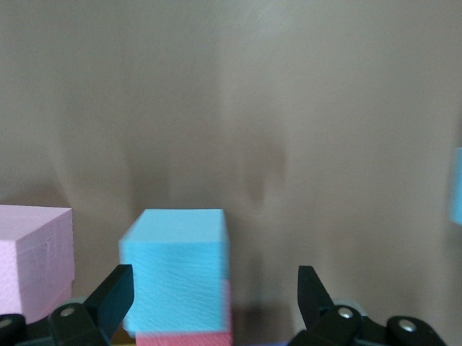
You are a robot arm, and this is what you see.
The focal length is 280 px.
Input: How far is the light blue block at [175, 249] from the tool's pointing line, up or down, in the wrist camera image? Round it. Use a full sentence.
Output: Viewed through the wrist-mounted camera, the light blue block at [175, 249] is displaced vertically from the gripper's boresight by 2 centimeters up.
Input: How much left-right adjustment before the fingers are lined up with the pink block at [36, 233]? Round it. Use a full sentence.
Output: The lateral shift required before the jaws line up with the pink block at [36, 233] is 11 centimeters to the left.
Input: Where does the light blue block at [175, 249] sit laterally compared with the fingertips? Round it. Use a full sentence.
Output: Compared with the fingertips, the light blue block at [175, 249] sits off to the side by 2 centimeters to the left.
